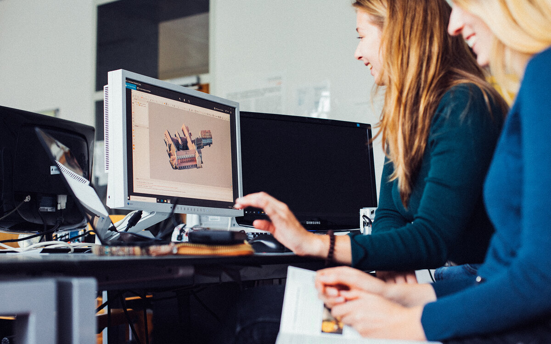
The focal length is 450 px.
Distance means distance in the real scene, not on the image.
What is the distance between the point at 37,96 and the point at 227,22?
6.96 feet

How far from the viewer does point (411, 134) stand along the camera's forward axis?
996mm

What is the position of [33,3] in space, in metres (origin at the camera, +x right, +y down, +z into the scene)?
(-2.35, -1.64, 4.42)

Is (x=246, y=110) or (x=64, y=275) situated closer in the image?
(x=64, y=275)

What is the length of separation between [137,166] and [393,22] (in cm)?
73

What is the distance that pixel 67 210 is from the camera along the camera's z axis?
1.44m

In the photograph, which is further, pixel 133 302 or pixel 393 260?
pixel 133 302

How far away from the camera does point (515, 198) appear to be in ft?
2.03

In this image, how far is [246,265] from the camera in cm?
83

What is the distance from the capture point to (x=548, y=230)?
1.74 feet

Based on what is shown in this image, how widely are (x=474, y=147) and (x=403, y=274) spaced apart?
33cm

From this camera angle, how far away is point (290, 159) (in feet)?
4.89

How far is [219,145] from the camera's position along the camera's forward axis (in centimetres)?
140

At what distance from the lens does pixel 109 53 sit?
160 inches

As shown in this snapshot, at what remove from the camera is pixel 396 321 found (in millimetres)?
626

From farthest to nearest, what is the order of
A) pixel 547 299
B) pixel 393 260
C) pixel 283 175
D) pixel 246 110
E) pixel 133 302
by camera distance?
1. pixel 246 110
2. pixel 133 302
3. pixel 283 175
4. pixel 393 260
5. pixel 547 299

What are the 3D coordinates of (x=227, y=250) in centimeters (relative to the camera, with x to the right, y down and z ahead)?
(-9, 14, 83)

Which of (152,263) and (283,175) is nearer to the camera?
(152,263)

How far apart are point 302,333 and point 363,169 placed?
96cm

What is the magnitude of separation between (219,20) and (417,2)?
8.57 ft

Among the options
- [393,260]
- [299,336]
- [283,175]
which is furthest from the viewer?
[283,175]

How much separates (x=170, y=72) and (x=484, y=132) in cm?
341

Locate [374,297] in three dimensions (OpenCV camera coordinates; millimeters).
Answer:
(146, 184, 667)
